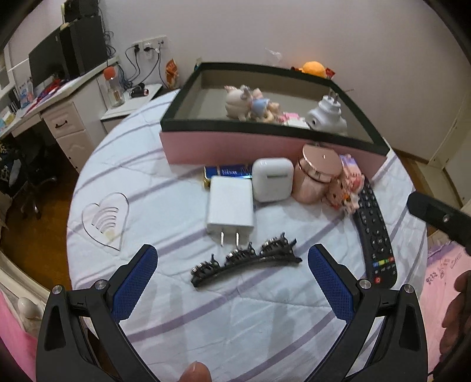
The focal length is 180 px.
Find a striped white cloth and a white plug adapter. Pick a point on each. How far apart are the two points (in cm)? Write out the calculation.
Striped white cloth: pixel (262, 324), depth ≈ 11.4 cm
White plug adapter: pixel (231, 199), depth ≈ 16.0 cm
Offset across the image ≈ 10.0 cm
Depth offset = 16.0 − 11.4 = 4.6 cm
Distance = √(offset across the image² + depth offset²) = √(10.0² + 4.6²) = 11.0 cm
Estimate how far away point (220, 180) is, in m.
0.171
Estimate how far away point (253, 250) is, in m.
0.143
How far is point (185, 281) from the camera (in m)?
0.132
